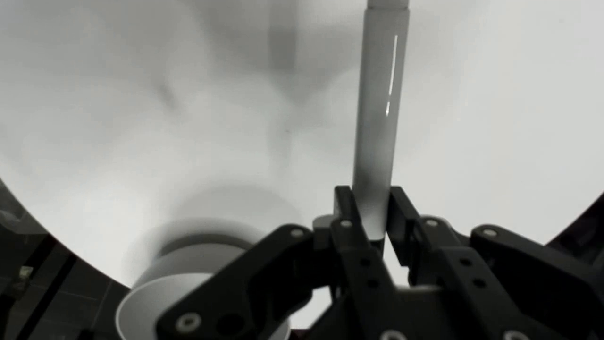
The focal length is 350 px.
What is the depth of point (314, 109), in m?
0.288
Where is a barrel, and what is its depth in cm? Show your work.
Location: (381, 94)
Endpoints: (357, 118), (397, 122)
Span in pixels = sqrt((397 - 357)^2 + (122 - 118)^2) = 40 px
Actual span ≈ 1.7 cm
Depth = focal length * actual span / span in pixels = 350 * 1.7 / 40 = 14.9 cm
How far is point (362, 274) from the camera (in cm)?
9.2
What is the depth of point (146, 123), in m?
0.286
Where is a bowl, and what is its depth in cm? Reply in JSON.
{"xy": [161, 302], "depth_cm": 36.2}
